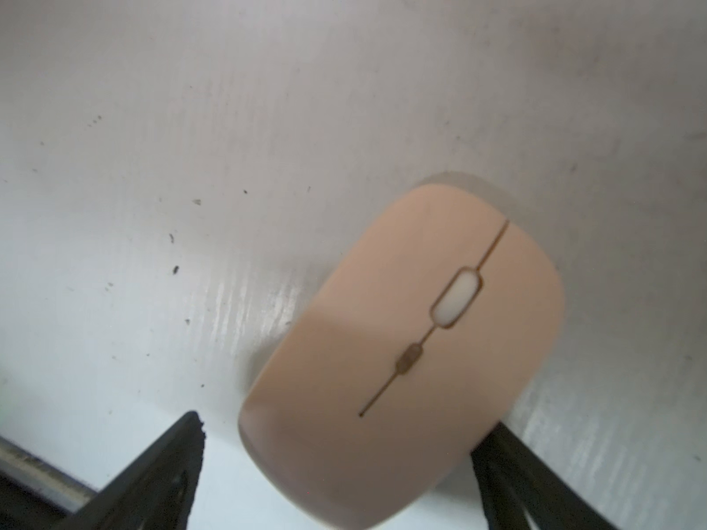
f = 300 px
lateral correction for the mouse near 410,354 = right
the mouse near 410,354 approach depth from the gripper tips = 0.7 centimetres
